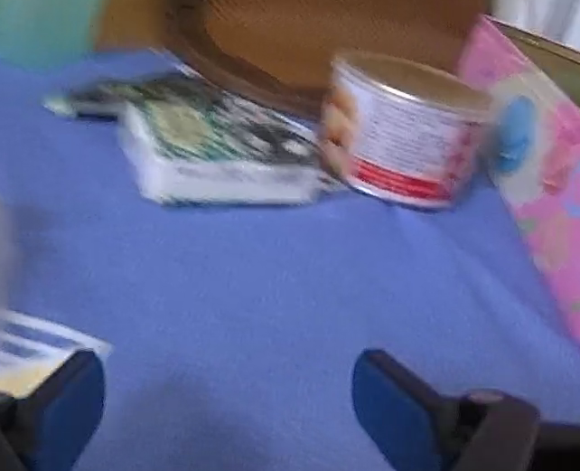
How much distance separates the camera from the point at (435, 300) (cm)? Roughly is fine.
26 cm
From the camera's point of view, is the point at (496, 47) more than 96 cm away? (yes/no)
No
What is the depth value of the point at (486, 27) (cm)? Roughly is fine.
45 cm
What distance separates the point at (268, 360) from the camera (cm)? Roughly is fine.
21 cm
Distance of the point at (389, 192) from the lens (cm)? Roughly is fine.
32 cm
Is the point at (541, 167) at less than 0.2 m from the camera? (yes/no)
No
